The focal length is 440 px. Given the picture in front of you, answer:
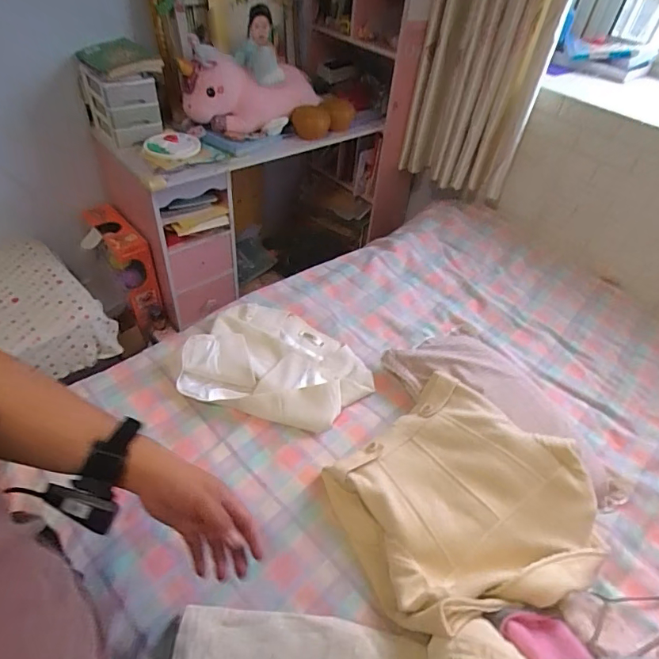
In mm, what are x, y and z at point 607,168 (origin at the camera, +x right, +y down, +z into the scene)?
(916, -532, 1462)

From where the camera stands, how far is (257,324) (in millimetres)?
1160

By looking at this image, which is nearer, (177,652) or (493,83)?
(177,652)

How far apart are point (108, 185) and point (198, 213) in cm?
33.7

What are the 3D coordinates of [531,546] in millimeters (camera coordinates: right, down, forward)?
(361, 388, 793)

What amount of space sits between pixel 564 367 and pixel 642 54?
134.0 cm

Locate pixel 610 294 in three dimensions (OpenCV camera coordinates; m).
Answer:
(0.969, -0.122, 1.530)

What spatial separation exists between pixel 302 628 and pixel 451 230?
1332 millimetres

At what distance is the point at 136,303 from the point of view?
1.676m

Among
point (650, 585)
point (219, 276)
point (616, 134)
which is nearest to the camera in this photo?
point (650, 585)

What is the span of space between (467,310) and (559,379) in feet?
1.032

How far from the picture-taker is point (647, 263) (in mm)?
1499

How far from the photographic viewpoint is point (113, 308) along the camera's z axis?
170.2 cm

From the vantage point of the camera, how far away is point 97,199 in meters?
1.597

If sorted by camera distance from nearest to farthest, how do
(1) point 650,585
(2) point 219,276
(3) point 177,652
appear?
(3) point 177,652 → (1) point 650,585 → (2) point 219,276

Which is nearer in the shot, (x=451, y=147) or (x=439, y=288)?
(x=439, y=288)

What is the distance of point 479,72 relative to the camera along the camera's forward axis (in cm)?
154.9

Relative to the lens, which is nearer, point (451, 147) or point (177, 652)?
point (177, 652)

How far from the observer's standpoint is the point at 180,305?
5.777ft

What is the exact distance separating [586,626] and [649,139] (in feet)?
4.494

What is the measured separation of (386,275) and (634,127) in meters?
0.887

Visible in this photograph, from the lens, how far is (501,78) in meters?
1.511

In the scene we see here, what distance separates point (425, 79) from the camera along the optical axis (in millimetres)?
1729
